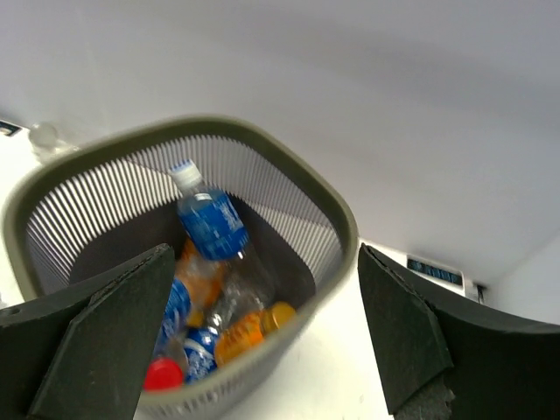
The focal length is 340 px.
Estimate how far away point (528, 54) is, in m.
0.392
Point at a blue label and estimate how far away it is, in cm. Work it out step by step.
Position in the image: (216, 229)
Edge pixels: (204, 207), (230, 256)
Span in pixels = √((230 − 204)² + (256 − 207)²) = 55 px
True span ≈ 6.6 cm
Distance = focal length × true span ÷ span in pixels = 340 × 6.6 ÷ 55 = 40.8 cm
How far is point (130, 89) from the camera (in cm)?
59.5
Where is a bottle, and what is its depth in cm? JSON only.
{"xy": [249, 332], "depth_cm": 39.0}
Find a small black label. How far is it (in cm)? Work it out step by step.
Position in the image: (458, 279)
Edge pixels: (407, 263), (462, 280)
Span in pixels = √((462 − 407)² + (280 − 263)²) = 58 px
True span ≈ 11.0 cm
Distance = focal length × true span ÷ span in pixels = 340 × 11.0 ÷ 58 = 64.5 cm
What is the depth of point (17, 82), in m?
0.666
